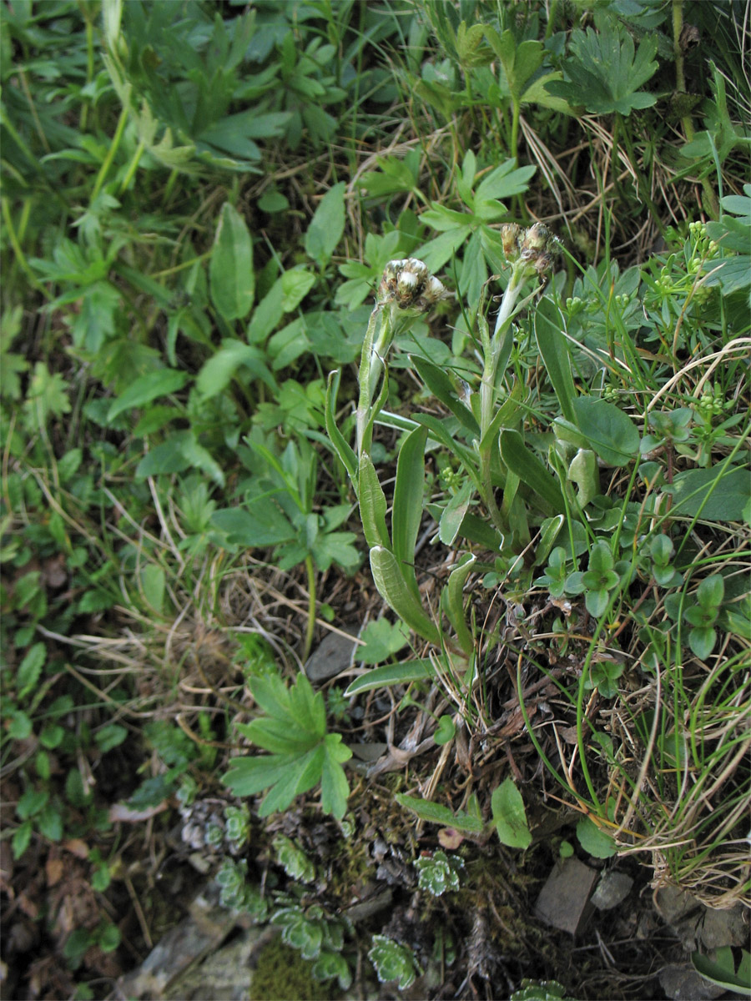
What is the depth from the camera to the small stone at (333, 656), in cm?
45.9
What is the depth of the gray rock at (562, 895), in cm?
40.1
